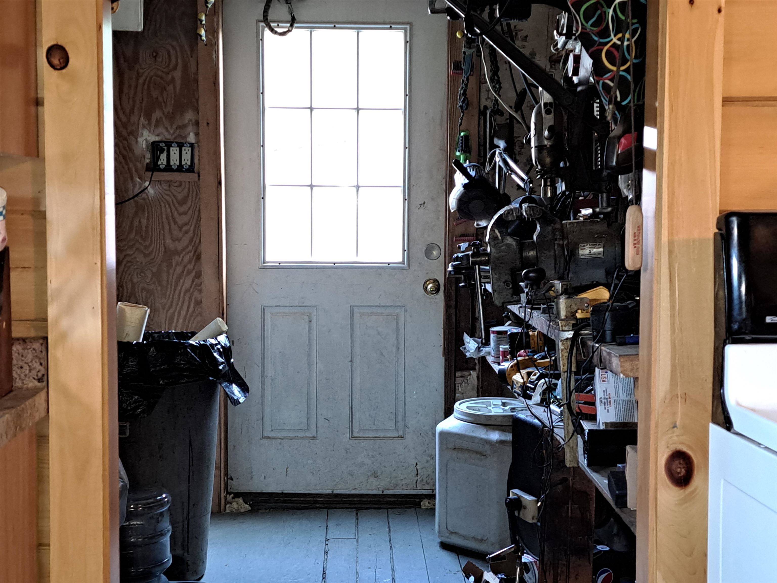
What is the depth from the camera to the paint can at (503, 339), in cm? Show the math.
Edge pixels: (515, 326), (492, 361)
Real span across the view ≈ 15.0 cm
Apparent span = √((515 − 492)² + (361 − 326)²) = 42 px
Focal length ≈ 540 px
Distance from the camera = focal length × real span / apparent span = 540 × 15.0 / 42 = 192.9 cm
